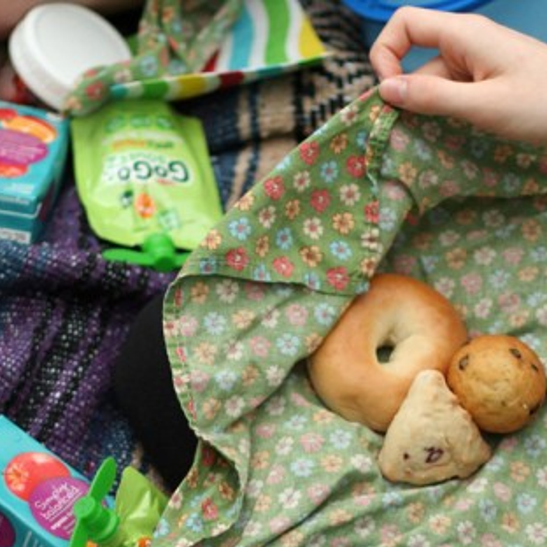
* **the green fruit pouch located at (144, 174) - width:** 10 centimetres
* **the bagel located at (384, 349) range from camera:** 105 centimetres
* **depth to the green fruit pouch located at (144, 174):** 119 centimetres
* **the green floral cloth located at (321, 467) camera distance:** 98 centimetres
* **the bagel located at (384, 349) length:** 9 centimetres
